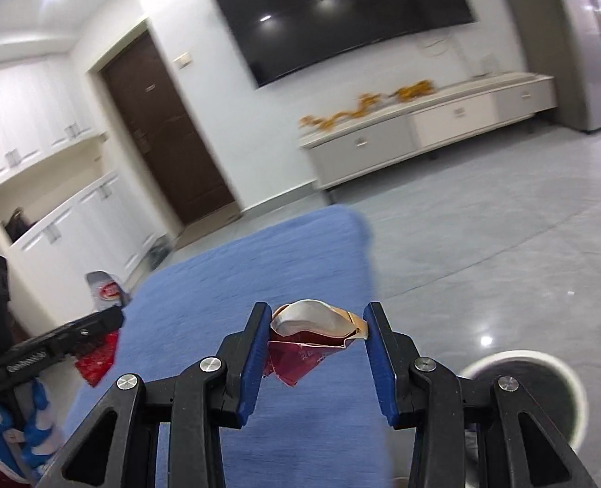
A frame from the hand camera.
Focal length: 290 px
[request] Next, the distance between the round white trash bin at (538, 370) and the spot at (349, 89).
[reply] about 5.6 feet
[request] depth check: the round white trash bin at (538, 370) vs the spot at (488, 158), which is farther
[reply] the spot at (488, 158)
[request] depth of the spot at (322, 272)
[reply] about 1.3 feet
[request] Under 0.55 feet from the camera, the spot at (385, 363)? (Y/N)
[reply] Y
